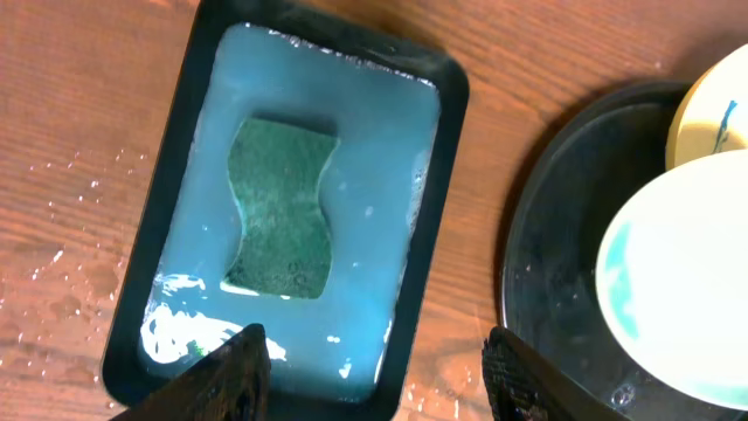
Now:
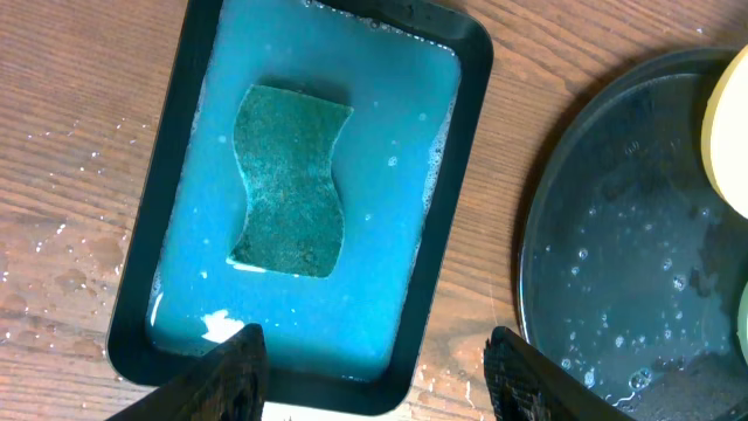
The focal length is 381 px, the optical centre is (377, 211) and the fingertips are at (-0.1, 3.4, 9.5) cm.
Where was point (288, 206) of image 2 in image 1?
[280, 231]
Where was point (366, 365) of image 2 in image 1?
[355, 385]
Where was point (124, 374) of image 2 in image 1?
[117, 398]
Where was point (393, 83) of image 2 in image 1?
[378, 115]
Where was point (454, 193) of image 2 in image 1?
[436, 216]
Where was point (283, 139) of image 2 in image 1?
[274, 169]
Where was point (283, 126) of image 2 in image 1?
[274, 157]
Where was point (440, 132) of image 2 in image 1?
[422, 160]
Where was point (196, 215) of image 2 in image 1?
[191, 241]
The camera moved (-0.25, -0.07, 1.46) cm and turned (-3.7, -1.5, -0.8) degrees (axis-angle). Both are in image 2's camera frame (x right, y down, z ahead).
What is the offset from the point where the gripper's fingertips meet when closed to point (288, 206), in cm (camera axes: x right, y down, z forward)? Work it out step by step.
In image 1: (280, 231)
Lens distortion: small
Corrected for the turn = (280, 231) rotated by (3.7, 1.5, 0.8) degrees = (291, 205)
Shift in x = 291 - 288 = 3 px, too small to triangulate
Estimated depth ~ 24.5 cm
Right of the camera = (x - centre x) * depth / focal length = (288 - 377) * 24.5 / 381 = -5.7 cm
Down from the camera = (y - centre y) * depth / focal length = (206 - 211) * 24.5 / 381 = -0.3 cm
Offset = (right, down, depth) - fingertips = (-5.7, -0.3, 24.5) - (-0.1, 3.4, 9.5) = (-5.6, -3.7, 15.0) cm
Between the fingers? no
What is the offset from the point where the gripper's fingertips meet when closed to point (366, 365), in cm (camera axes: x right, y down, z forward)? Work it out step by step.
In image 1: (355, 385)
Lens distortion: small
Corrected for the turn = (355, 385) rotated by (3.7, 1.5, 0.8) degrees = (363, 356)
Shift in y = 356 - 365 = -9 px, too small to triangulate
Estimated depth ~ 28.4 cm
Right of the camera = (x - centre x) * depth / focal length = (366 - 377) * 28.4 / 381 = -0.8 cm
Down from the camera = (y - centre y) * depth / focal length = (365 - 211) * 28.4 / 381 = 11.5 cm
Offset = (right, down, depth) - fingertips = (-0.8, 11.5, 28.4) - (-0.1, 3.4, 9.5) = (-0.7, 8.1, 18.9) cm
Between the fingers? no
